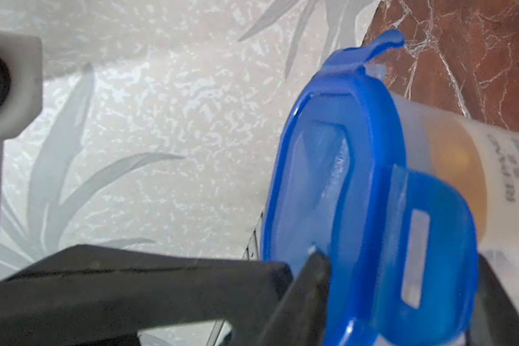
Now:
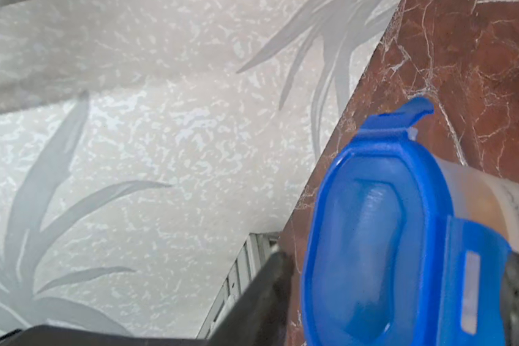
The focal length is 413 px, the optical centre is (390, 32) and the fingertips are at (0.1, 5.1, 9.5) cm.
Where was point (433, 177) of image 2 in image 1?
[385, 116]
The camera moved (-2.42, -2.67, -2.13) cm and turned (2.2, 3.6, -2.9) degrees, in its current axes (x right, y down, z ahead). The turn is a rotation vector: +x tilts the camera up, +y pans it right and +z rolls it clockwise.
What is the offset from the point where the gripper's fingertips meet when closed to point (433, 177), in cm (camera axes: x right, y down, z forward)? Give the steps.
Match in image 1: (385, 116)
Lens distortion: small
Corrected for the turn = (385, 116) rotated by (-2.2, -3.6, 2.9) degrees = (354, 132)
Parallax in x = 354 - 433 = -79 px
Pixels from centre = 354 - 390 = -36 px
Depth = (focal length * move right - pixels from centre * move ahead) / parallax = (413 * (-2.42) - (-36) * (-2.13)) / (-79) = (-999.46 - 76.68) / (-79) = -1076.14 / (-79) = 13.6 cm
Right of the camera ≈ 1.4 cm
Down from the camera ≈ 4.5 cm
From the fingertips = (right, down, depth) - fingertips = (1.4, 4.5, 13.6) - (0.1, 5.1, 9.5) = (1.3, -0.6, 4.1) cm
Between the fingers? no
